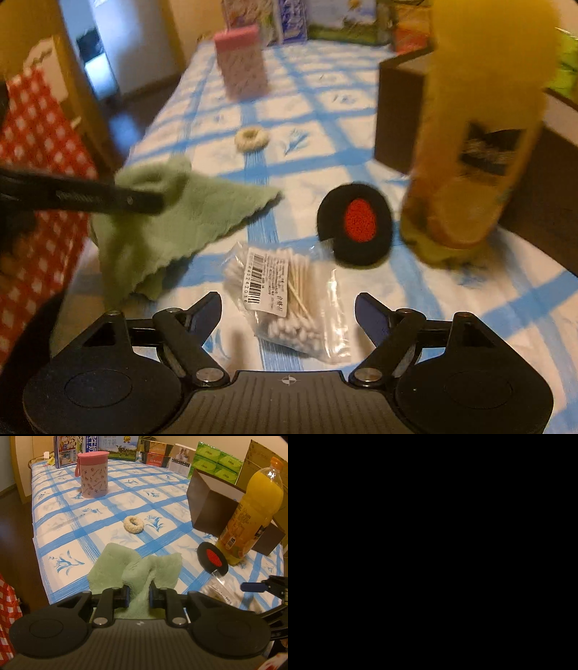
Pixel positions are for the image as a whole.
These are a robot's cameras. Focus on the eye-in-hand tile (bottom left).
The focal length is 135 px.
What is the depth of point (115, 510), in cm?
33.5
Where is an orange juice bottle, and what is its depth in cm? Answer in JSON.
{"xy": [252, 511], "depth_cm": 18.6}
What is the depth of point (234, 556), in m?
0.26
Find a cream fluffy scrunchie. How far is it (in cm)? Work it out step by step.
Position in the image: (133, 524)
Edge pixels: (123, 521), (144, 527)
Size in pixels = √((144 - 123)² + (527 - 521)²) = 22 px
Real size ≈ 4.8 cm
Distance = focal length · real size / size in pixels = 135 · 4.8 / 22 = 29.5 cm
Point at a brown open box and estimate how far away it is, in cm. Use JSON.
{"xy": [207, 508], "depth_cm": 28.3}
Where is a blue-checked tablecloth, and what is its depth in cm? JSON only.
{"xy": [72, 522], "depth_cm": 28.4}
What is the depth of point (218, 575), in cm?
23.4
